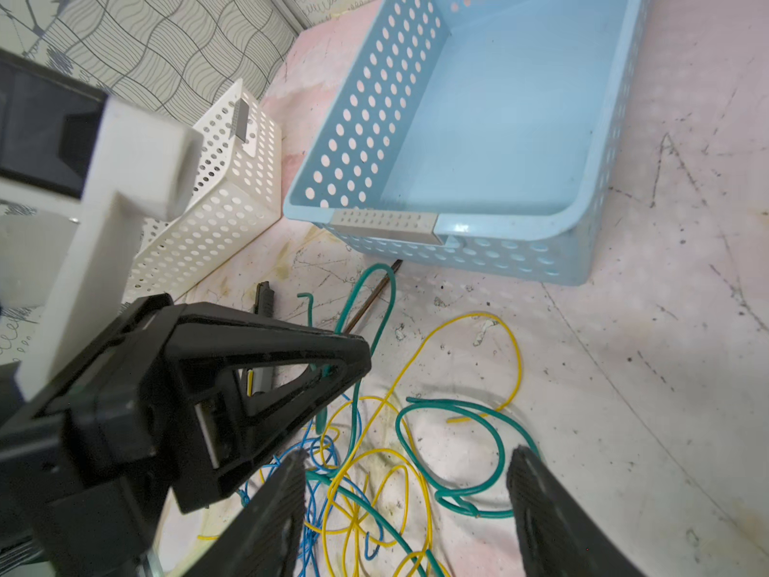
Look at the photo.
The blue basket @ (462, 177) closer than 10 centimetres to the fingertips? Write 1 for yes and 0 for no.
0
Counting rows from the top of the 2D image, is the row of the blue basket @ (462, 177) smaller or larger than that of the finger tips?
smaller
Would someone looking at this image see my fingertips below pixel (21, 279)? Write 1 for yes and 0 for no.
1
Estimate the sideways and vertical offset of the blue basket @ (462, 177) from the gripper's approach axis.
right: 4.6 centimetres; up: 4.0 centimetres
